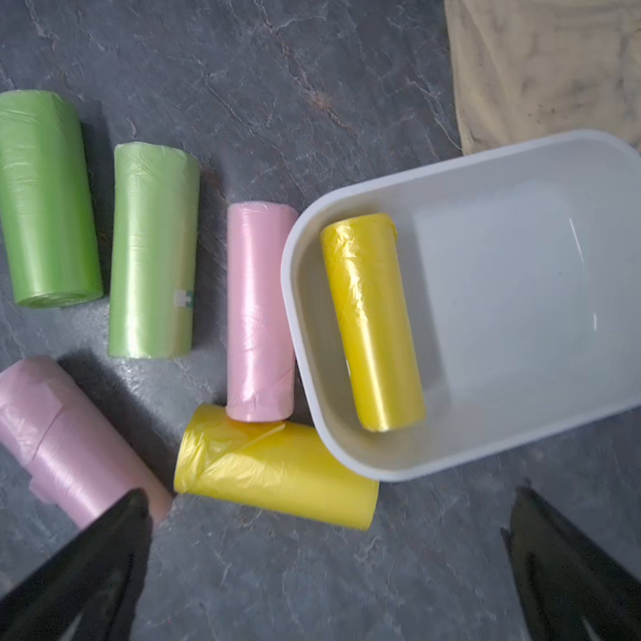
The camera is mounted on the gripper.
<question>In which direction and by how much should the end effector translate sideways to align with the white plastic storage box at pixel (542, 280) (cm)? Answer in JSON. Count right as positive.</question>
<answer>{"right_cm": 16.5}</answer>
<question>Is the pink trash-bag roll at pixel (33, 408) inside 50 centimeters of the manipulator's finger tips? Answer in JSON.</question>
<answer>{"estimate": true}</answer>
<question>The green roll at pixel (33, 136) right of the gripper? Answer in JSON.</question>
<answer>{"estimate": false}</answer>
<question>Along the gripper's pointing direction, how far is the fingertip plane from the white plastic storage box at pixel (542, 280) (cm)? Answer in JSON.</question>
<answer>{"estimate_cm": 20.2}</answer>
